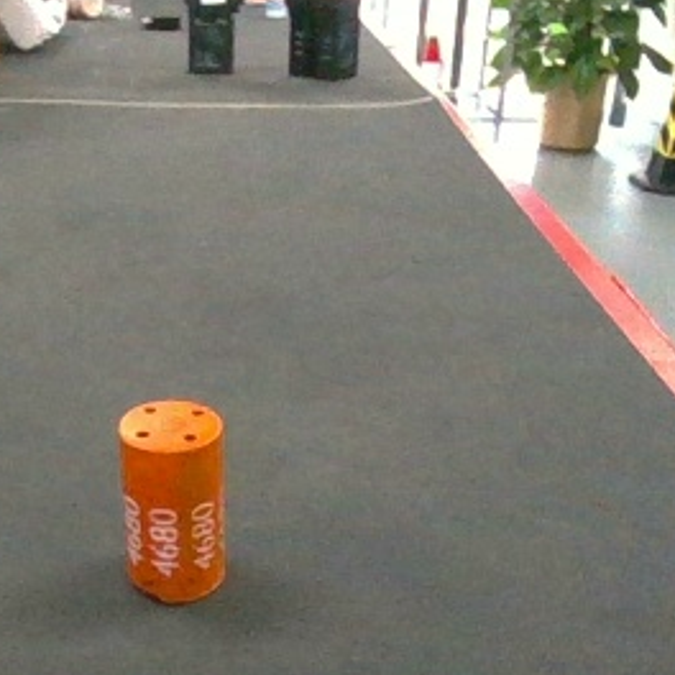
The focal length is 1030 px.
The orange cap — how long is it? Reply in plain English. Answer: In real life, the orange cap is about 8.9 cm long.
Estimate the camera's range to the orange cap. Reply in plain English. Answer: Looking through the camera, the orange cap is about 42.5 cm away.
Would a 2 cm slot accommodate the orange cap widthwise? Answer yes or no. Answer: No.
